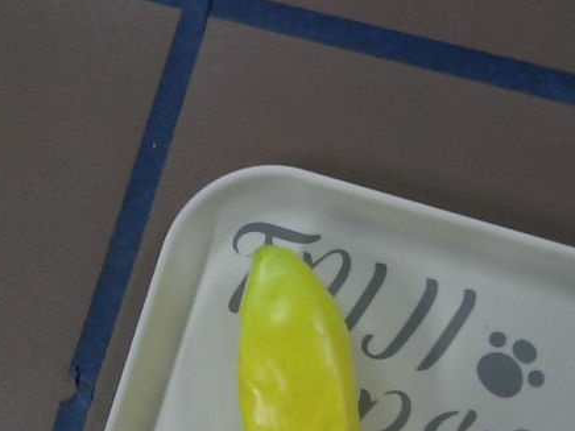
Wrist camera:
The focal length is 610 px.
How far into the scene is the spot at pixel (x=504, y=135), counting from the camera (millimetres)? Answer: 191 millimetres
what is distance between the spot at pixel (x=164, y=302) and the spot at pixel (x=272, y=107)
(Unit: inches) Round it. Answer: 3 inches
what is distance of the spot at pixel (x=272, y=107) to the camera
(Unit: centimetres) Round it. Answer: 20 centimetres
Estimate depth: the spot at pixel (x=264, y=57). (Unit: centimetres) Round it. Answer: 21 centimetres
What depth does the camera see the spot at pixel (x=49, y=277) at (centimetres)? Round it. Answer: 21 centimetres
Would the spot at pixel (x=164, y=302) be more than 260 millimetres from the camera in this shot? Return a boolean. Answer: false
